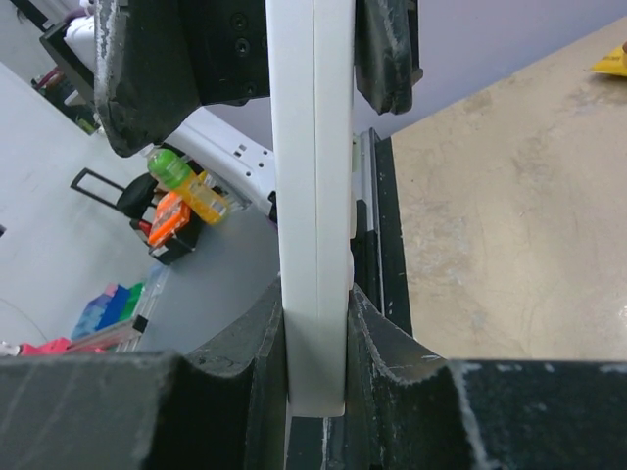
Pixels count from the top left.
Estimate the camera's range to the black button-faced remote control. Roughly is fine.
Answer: I can't find the black button-faced remote control in this picture.
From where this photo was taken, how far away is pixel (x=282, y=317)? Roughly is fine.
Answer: 0.1 m.
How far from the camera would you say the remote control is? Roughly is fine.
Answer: 0.1 m.
